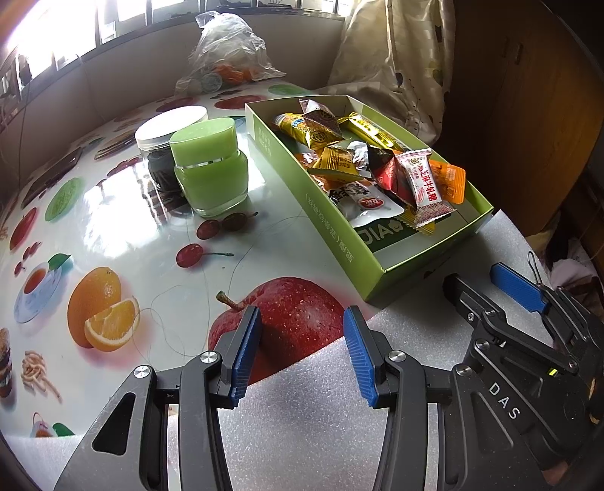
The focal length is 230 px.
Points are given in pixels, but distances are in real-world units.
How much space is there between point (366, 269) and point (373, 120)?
0.735 feet

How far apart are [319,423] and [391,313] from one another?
7.5cm

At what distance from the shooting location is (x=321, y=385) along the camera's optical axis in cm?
10.3

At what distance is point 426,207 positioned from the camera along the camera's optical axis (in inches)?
5.96

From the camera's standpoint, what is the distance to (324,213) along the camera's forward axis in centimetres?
14.5

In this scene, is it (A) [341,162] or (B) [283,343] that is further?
(A) [341,162]

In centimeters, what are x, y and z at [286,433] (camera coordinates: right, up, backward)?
(-0.7, -8.7, -8.8)

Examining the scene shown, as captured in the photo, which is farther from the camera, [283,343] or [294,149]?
[294,149]

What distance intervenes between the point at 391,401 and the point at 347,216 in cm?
11.3

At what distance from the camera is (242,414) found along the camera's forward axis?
0.303ft

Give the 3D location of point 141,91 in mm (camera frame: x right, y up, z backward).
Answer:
(-398, 406, -371)

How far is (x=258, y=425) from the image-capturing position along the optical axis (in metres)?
0.090

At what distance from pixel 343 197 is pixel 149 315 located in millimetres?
154

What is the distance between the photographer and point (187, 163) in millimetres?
129

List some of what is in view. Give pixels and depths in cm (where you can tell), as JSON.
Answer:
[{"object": "green jar", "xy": [210, 170], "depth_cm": 13.8}, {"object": "crumpled clear plastic bag", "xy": [227, 53]}, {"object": "table", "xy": [159, 242], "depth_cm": 15.4}, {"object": "green cardboard box", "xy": [340, 249], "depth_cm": 14.6}, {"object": "white lid", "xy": [170, 128], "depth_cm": 14.6}]

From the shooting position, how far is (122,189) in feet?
0.626

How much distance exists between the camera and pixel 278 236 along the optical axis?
16.3 centimetres

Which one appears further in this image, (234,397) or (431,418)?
(431,418)
